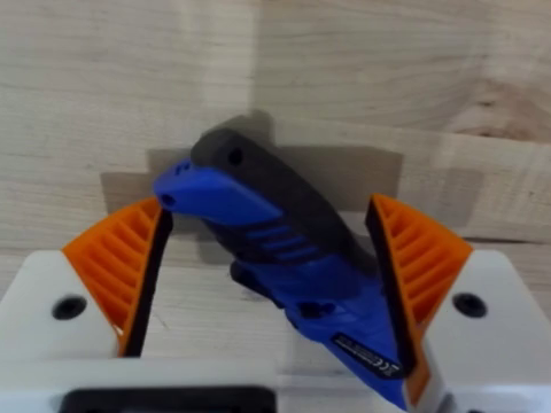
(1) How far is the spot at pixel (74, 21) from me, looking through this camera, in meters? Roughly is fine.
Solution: 0.17 meters
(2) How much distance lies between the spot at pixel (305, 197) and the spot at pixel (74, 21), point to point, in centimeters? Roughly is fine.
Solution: 12 centimeters
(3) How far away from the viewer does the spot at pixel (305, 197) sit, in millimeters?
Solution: 196 millimeters
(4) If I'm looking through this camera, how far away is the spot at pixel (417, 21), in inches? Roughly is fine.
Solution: 7 inches
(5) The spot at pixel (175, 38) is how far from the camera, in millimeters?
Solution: 176 millimeters
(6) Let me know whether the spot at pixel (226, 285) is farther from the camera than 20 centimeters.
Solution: yes
